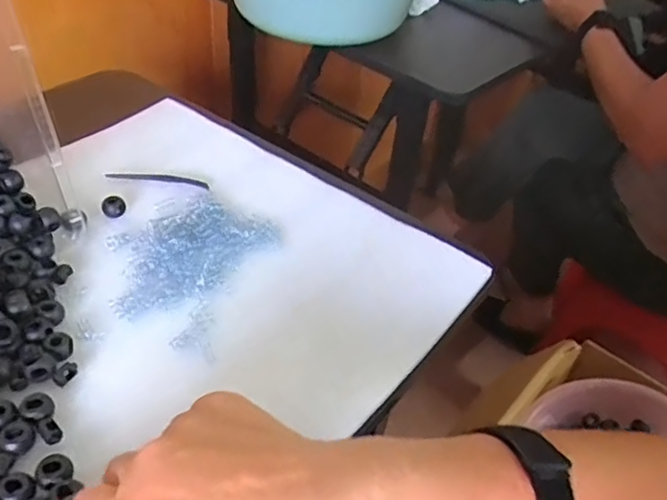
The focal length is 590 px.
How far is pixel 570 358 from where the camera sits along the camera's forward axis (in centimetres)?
64.2

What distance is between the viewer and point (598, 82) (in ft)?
2.693

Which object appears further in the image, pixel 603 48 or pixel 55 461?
pixel 603 48

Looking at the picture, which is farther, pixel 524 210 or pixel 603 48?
pixel 524 210

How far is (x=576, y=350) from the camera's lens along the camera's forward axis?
64.8 cm

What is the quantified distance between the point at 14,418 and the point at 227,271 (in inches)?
6.50

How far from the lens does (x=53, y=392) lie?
13.67 inches

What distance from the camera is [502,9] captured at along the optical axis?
0.991 m

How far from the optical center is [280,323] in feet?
1.350

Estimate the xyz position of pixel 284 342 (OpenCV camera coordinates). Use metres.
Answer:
(-0.033, 0.062, 0.395)

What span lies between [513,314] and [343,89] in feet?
2.317

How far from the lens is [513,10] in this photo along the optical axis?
0.971 meters

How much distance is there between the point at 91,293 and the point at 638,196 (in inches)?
28.83

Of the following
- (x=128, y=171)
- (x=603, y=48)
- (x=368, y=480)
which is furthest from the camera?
(x=603, y=48)

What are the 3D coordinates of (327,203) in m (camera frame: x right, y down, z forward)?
(-0.005, -0.039, 0.493)

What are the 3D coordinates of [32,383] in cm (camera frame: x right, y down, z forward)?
(-17.7, 7.9, 34.8)

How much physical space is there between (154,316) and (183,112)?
0.263m

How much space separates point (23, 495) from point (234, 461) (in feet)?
0.434

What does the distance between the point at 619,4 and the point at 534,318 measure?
78.5 cm

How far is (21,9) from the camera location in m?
0.857

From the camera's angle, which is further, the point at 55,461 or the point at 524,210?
the point at 524,210

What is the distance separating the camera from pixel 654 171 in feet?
2.586

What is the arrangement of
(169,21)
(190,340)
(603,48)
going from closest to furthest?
(190,340) → (603,48) → (169,21)
